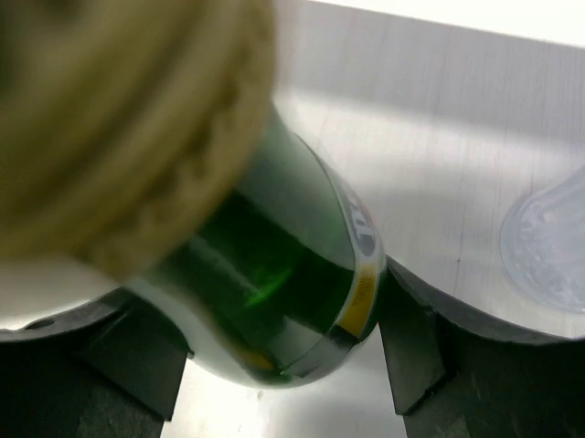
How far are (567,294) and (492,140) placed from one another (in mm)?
92

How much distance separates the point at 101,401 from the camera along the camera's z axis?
0.241ft

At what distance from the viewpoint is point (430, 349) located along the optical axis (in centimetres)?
8.2

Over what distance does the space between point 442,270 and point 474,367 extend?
0.14m

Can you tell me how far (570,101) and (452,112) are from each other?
0.07 m

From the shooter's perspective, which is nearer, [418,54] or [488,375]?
[488,375]

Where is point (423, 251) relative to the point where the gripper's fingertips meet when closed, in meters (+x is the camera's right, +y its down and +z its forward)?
(0.071, 0.000, 0.042)

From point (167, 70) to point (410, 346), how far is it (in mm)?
88

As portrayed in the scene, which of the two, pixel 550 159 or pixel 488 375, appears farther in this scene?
pixel 550 159

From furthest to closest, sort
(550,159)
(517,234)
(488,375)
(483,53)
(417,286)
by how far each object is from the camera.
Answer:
(483,53) > (550,159) > (517,234) > (417,286) > (488,375)

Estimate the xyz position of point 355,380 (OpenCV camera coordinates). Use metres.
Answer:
(0.036, 0.105, 0.231)

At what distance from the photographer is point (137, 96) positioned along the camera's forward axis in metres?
0.06

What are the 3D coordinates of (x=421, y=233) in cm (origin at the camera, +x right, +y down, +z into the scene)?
(6.6, 0.9, 19.4)

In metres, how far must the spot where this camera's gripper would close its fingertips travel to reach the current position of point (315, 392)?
0.12

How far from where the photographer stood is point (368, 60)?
0.752 feet

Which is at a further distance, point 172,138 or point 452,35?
point 452,35

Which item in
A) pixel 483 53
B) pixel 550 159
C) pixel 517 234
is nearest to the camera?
pixel 517 234

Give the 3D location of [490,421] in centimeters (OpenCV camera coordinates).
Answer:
(3.3, 3.6, 6.2)

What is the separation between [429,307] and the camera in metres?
0.09

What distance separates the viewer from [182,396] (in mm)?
231

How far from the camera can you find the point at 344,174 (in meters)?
0.20

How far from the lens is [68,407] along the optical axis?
0.07 meters

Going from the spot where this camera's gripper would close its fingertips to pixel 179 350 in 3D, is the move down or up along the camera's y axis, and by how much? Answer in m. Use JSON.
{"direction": "down", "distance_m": 0.025}

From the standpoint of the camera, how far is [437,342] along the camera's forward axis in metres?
0.08

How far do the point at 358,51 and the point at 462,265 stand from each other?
5.83 inches

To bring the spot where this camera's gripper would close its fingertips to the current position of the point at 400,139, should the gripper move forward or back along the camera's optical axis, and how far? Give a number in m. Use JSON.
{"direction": "forward", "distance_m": 0.062}

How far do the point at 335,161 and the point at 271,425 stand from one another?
0.17 m
